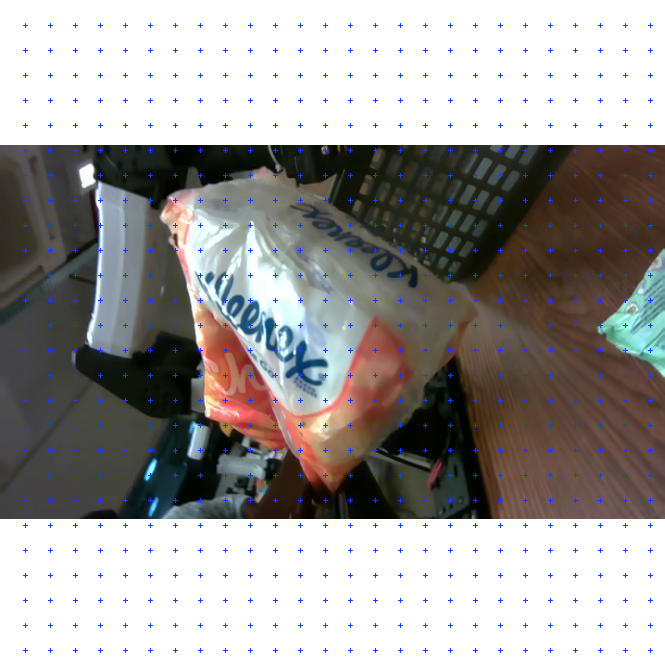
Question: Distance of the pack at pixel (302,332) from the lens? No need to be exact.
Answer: 7 centimetres

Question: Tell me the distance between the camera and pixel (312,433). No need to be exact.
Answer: 7 centimetres

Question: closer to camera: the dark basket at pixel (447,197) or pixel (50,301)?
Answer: the dark basket at pixel (447,197)

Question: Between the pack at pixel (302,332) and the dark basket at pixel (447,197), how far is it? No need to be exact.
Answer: 48 centimetres

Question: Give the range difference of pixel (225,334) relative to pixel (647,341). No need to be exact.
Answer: -16 centimetres

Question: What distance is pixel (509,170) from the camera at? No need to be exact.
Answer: 45 centimetres

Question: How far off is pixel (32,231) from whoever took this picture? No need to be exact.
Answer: 254 centimetres

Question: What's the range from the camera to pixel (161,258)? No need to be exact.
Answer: 34 centimetres

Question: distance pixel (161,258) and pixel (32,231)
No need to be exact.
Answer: 311 centimetres

